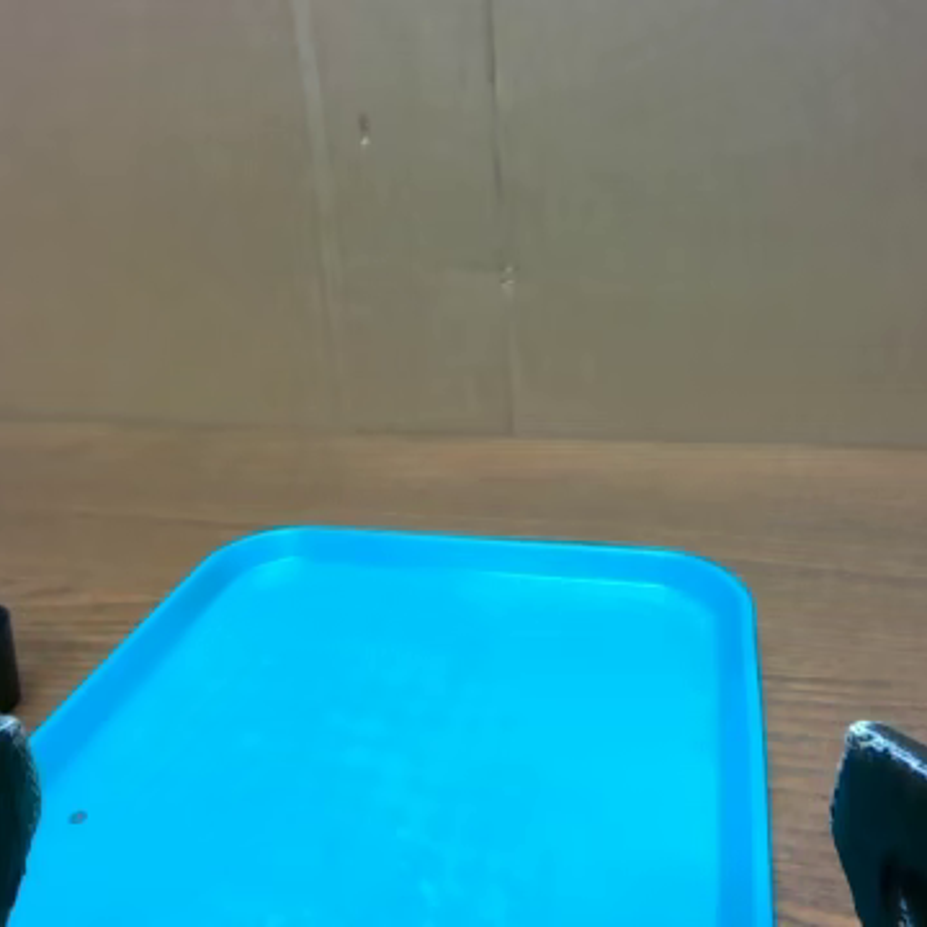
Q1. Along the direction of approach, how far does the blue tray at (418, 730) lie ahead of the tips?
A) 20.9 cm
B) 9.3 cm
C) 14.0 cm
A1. A) 20.9 cm

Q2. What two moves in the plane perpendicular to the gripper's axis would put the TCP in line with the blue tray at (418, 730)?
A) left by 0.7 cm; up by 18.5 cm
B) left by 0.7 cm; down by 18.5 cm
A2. B) left by 0.7 cm; down by 18.5 cm

